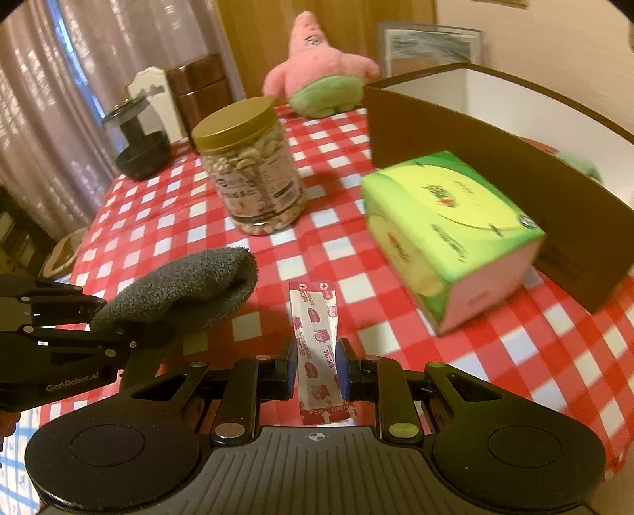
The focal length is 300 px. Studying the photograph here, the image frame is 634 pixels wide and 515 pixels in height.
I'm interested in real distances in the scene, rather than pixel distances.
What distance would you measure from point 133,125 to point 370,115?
0.460 metres

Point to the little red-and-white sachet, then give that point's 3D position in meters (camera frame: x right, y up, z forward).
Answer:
(317,329), at (0.001, -0.031, 0.166)

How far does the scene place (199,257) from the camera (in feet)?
0.542

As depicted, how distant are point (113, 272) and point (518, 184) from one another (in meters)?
0.496

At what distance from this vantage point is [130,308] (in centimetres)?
15.3

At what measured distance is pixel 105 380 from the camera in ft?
0.394

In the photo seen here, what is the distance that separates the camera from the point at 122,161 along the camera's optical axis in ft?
1.567

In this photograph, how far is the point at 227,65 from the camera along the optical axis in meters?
0.516

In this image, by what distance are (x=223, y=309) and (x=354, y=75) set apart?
512 millimetres

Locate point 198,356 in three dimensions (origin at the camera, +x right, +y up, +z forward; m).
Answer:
(-0.110, -0.077, 0.255)

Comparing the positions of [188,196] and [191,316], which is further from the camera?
[188,196]

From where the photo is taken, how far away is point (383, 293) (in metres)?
0.260

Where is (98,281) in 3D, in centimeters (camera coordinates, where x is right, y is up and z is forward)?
(-31.9, -1.2, 34.8)

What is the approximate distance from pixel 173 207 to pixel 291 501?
457 mm

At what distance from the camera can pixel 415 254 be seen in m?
0.198

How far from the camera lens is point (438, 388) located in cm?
7.9

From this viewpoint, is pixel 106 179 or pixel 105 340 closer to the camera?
pixel 105 340

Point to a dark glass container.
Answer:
(139,147)

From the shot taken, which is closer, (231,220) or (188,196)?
(231,220)
